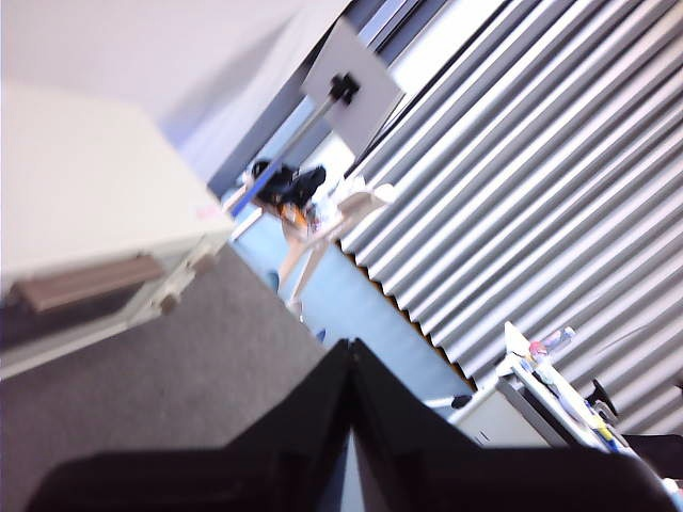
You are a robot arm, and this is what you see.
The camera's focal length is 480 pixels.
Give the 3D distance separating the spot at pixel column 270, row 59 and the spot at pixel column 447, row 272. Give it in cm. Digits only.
223.7
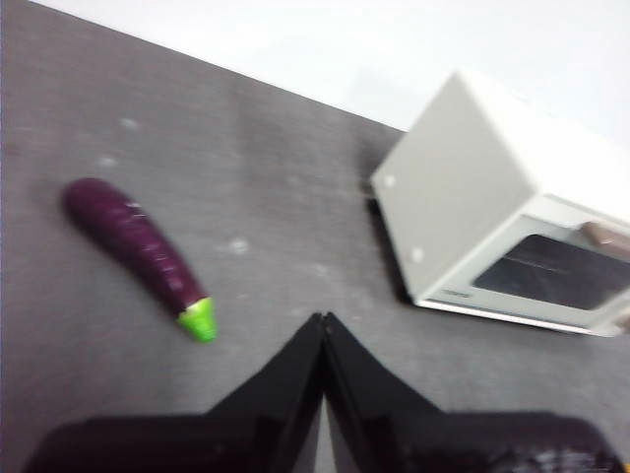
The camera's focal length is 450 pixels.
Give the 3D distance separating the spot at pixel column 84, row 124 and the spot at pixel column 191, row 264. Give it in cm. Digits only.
19.3
